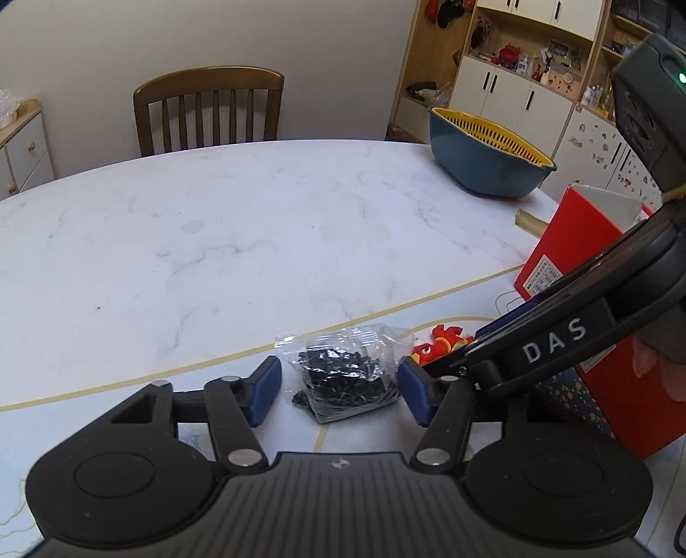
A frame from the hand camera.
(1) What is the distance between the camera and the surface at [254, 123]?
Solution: 90.2cm
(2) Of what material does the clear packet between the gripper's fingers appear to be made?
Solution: Transparent plastic.
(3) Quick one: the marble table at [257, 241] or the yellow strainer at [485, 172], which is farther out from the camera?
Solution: The yellow strainer
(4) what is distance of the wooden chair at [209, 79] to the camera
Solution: 72.0cm
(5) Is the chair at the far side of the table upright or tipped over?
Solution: The chair is standing upright.
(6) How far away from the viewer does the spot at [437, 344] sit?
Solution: 19.2cm
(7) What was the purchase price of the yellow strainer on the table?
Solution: The photo cannot show that.
